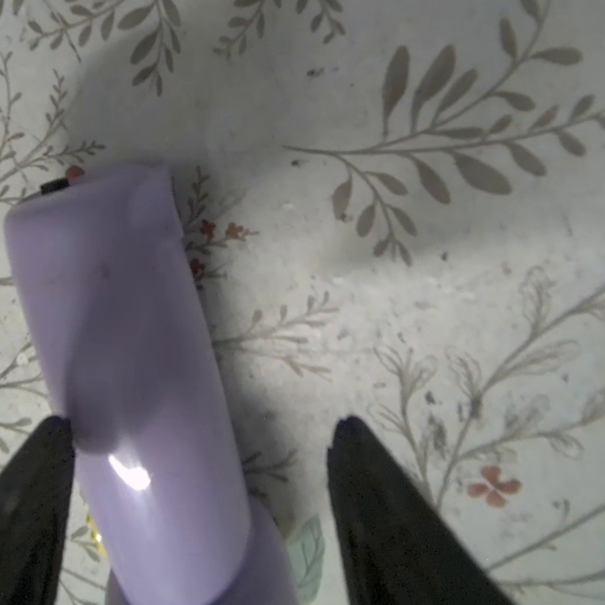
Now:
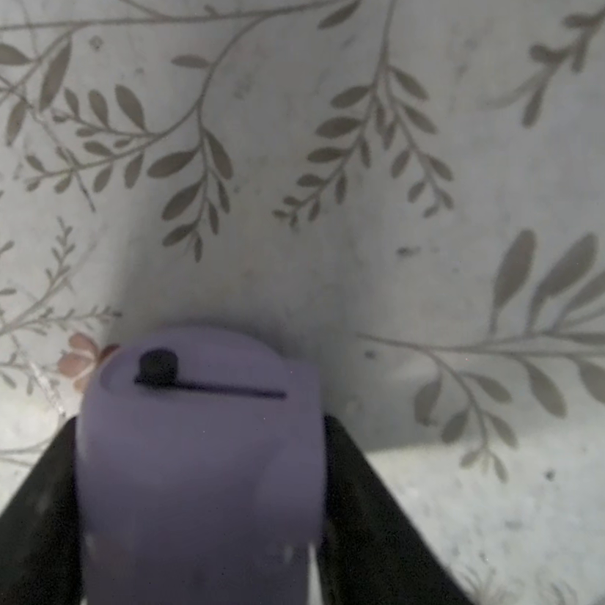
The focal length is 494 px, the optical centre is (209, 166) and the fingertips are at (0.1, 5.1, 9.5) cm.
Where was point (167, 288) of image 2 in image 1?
[138, 121]
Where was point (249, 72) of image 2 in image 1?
out of view
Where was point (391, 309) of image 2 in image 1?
[308, 123]
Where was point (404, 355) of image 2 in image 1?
[321, 161]
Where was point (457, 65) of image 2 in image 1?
out of view
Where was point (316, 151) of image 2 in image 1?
out of view
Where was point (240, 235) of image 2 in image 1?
[190, 71]
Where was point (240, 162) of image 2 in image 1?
[185, 11]
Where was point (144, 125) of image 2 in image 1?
out of view
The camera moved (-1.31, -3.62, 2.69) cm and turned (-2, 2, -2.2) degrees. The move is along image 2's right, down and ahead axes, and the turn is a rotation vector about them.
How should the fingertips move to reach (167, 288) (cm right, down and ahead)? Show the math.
Same point in image 1: (138, 121)
Lens distortion: small
Corrected for the turn = (138, 121) rotated by (2, -2, 2.2) degrees = (122, 100)
Disparity in y = 100 - 288 = -188 px
Pixels from centre = 100 - 166 = -66 px
Depth = (focal length * move down - pixels from centre * move ahead) / disparity = (494 * (-3.62) - (-66) * 2.69) / (-188) = (-1788.28 - (-177.54)) / (-188) = -1610.74 / (-188) = 8.6 cm
Right of the camera = (x - centre x) * depth / focal length = (167 - 209) * 8.6 / 494 = -0.7 cm
Down from the camera = (y - centre y) * depth / focal length = (288 - 166) * 8.6 / 494 = 2.1 cm
Offset = (right, down, depth) - fingertips = (-0.7, 2.1, 8.6) - (0.1, 5.1, 9.5) = (-0.8, -3.0, -0.9) cm
Between the fingers? no
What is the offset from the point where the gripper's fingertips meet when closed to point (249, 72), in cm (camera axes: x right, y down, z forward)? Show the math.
Same point in image 1: out of view, so can't triangulate
Depth ≈ 8.0 cm
Right of the camera = (x - centre x) * depth / focal length = (249 - 209) * 8.0 / 494 = 0.6 cm
Down from the camera = (y - centre y) * depth / focal length = (72 - 166) * 8.0 / 494 = -1.5 cm
Offset = (right, down, depth) - fingertips = (0.6, -1.5, 8.0) - (0.1, 5.1, 9.5) = (0.5, -6.6, -1.5) cm
Between the fingers? no
